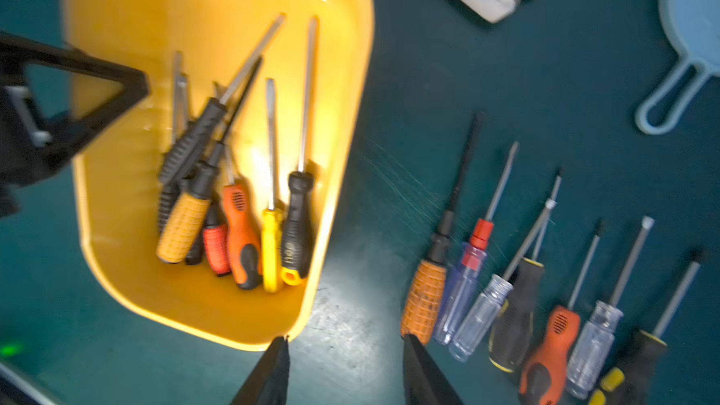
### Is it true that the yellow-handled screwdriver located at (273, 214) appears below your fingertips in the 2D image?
no

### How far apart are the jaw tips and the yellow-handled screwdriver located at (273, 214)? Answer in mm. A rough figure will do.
around 143 mm

